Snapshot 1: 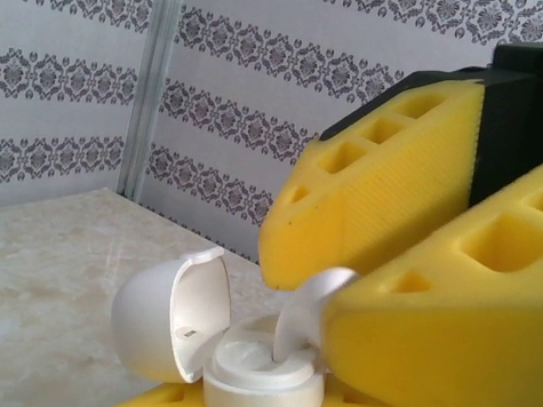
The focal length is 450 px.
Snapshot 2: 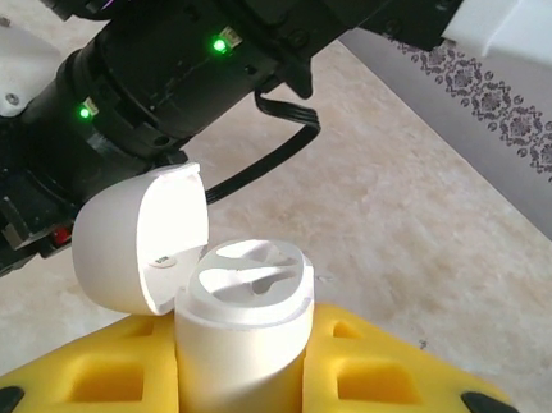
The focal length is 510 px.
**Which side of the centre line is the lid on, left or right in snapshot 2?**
left

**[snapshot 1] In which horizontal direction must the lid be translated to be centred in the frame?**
right

